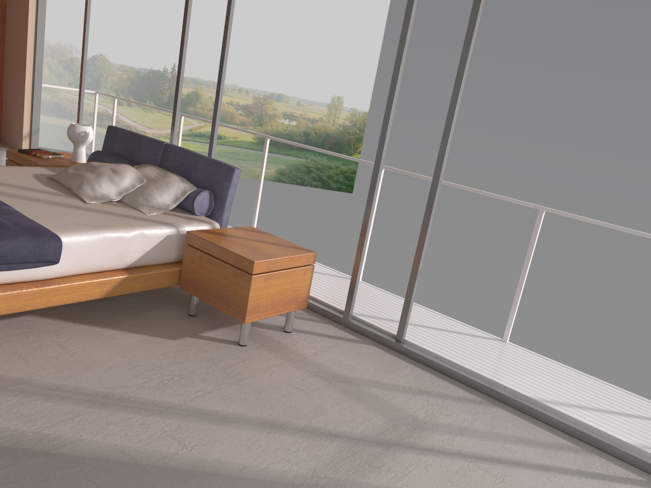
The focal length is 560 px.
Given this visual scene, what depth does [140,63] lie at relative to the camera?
22178mm

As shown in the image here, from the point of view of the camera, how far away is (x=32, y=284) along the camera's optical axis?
2.97m

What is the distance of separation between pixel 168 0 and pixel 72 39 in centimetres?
390

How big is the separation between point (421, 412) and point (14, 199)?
2.79 meters

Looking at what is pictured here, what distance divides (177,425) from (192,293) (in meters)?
1.17

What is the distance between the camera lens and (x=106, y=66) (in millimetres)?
21967

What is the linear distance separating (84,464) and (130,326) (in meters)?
1.28

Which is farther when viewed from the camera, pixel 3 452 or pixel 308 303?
pixel 308 303

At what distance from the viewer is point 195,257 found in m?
3.53

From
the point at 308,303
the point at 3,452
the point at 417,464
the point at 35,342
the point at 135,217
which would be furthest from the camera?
the point at 308,303

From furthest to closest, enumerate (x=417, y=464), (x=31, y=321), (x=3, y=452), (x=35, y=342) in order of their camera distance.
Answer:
(x=31, y=321) → (x=35, y=342) → (x=417, y=464) → (x=3, y=452)

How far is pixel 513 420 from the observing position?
3.14 m

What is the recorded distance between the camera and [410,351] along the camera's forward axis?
3.68 m

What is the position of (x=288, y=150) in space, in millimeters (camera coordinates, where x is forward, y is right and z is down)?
(24224, -1598, -4029)

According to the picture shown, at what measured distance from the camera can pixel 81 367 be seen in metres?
2.85

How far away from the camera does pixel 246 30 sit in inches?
889

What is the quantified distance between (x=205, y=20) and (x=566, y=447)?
2242 centimetres

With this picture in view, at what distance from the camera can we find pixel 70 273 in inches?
124

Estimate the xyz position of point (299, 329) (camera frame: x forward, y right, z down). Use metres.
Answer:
(3.81, -0.17, 0.58)

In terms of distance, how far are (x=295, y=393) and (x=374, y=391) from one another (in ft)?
1.53

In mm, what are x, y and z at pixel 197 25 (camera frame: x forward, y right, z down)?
(22178, -5039, -8591)

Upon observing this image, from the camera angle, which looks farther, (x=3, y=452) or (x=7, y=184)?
(x=7, y=184)
